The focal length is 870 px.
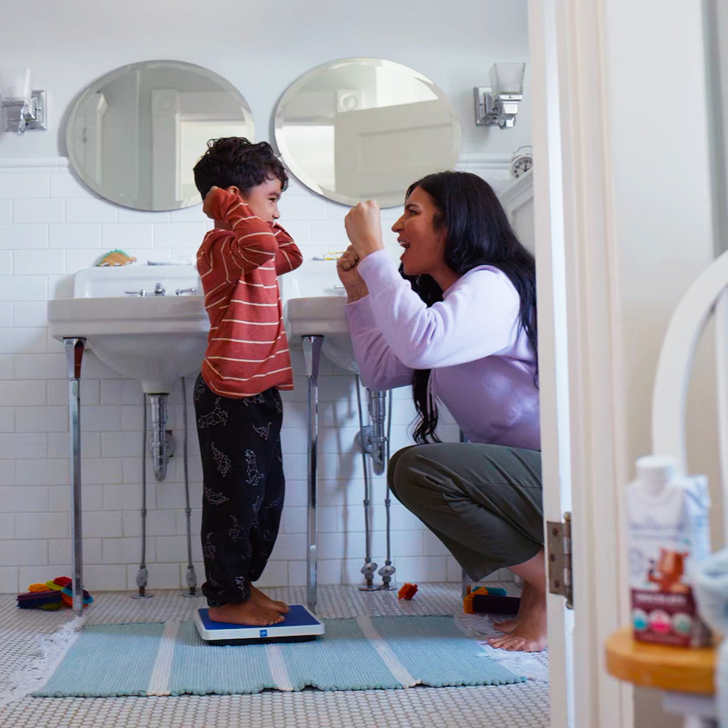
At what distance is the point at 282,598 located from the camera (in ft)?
8.47

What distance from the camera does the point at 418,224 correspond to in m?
2.12

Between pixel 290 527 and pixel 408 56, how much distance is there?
5.37 feet

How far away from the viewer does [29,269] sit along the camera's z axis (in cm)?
280

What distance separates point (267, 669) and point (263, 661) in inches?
2.9

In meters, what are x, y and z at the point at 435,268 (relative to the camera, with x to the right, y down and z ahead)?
(0.18, -0.23, 2.14)

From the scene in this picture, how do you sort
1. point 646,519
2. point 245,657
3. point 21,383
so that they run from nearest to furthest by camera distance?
point 646,519, point 245,657, point 21,383

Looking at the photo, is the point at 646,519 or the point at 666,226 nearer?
the point at 646,519

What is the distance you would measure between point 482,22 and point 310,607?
1.95 meters

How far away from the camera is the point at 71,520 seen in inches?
95.3

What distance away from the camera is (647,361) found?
1.07 metres

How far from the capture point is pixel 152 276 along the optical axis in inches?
108

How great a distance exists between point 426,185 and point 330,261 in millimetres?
744

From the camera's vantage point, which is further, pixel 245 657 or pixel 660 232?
pixel 245 657

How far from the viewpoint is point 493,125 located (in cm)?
298

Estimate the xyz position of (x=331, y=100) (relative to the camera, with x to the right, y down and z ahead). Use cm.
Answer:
(-11, -89, 294)

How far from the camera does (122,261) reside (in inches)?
109

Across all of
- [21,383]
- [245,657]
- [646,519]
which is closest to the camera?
[646,519]

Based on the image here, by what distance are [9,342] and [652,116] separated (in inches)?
89.4

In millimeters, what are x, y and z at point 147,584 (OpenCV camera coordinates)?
(-685, 697, 2758)

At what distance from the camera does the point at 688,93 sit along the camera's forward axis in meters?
1.09

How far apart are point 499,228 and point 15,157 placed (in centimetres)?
166
